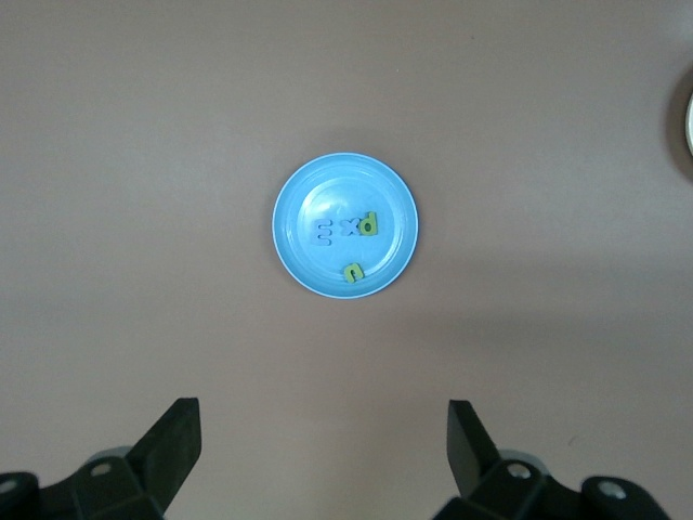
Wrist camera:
point-to-point distance the blue plate at pixel (315, 191)–the spot at (130, 85) (inches): 12
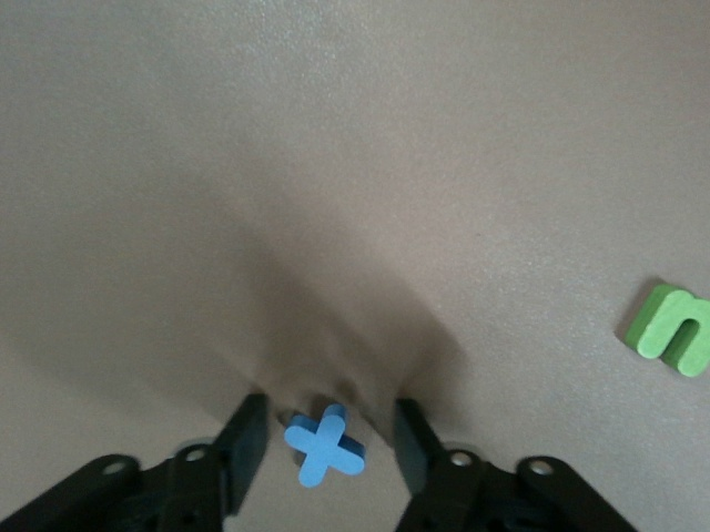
point-to-point distance the spot at (56, 379)–the blue cross letter at pixel (323, 443) (inches): 4
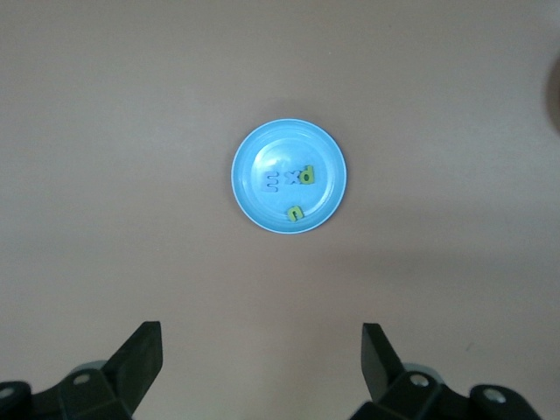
point-to-point distance the blue plate at pixel (255, 157)–the spot at (264, 400) (inches): 19
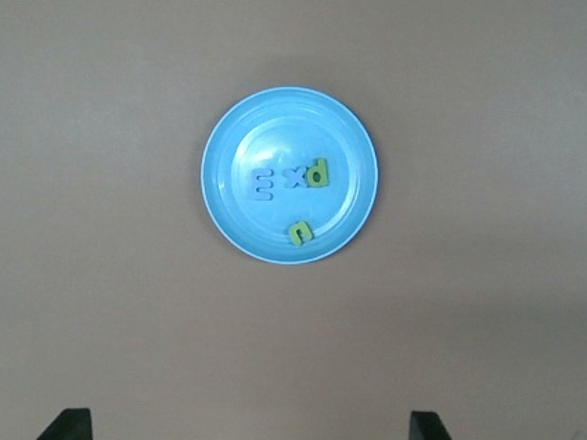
point-to-point distance the spot at (56, 353)–the blue plate at pixel (288, 175) (inches): 14
